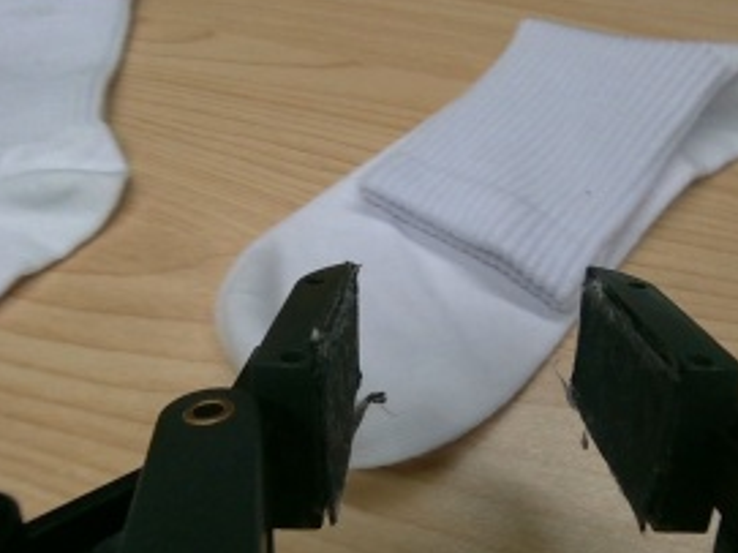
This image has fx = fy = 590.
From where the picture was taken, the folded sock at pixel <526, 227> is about 15 centimetres away.
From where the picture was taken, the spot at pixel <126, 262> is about 18 centimetres away.
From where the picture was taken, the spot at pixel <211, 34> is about 25 centimetres away.
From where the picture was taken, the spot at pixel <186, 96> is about 23 centimetres away.
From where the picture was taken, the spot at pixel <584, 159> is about 17 centimetres away.
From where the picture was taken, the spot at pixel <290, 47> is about 24 centimetres away.
